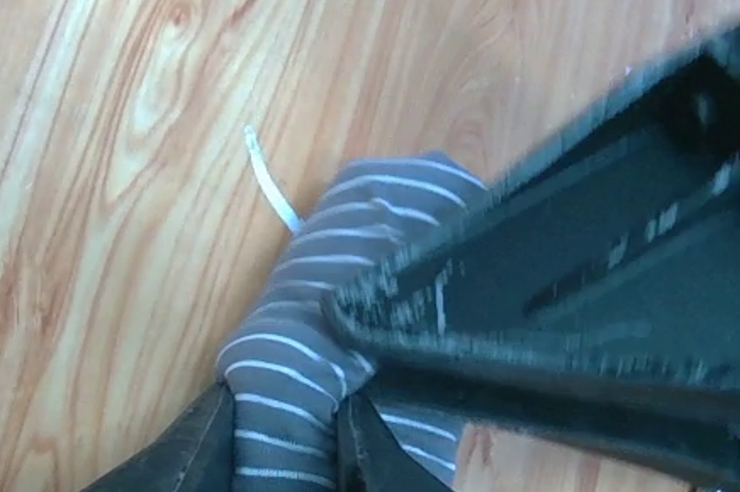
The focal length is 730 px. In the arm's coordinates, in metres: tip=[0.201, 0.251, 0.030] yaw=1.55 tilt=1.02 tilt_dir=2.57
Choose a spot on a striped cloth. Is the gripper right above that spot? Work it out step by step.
Striped cloth: at (291, 374)
Where the gripper would land: (231, 395)
Error right in the picture: about -0.009 m, after correcting for the viewing angle (in raw pixels, the point is right of the landing spot)
Error up in the picture: about 0.009 m
Picture right, in the arm's axes = (cos(yaw), sin(yaw)) = (cos(1.55), sin(1.55)) = (0.021, 1.000)
Picture up, in the arm's axes = (-sin(yaw), cos(yaw)) = (-1.000, 0.021)
Move = error right * picture right + error up * picture up = -0.009 * (0.021, 1.000) + 0.009 * (-1.000, 0.021) = (-0.009, -0.009) m
Target = tip + move = (0.201, 0.251) + (-0.009, -0.009) = (0.192, 0.242) m
Distance to move = sqrt((-0.009)^2 + (-0.009)^2) = 0.013 m
Lined up (within 0.02 m)? 0.013 < 0.02, so yes
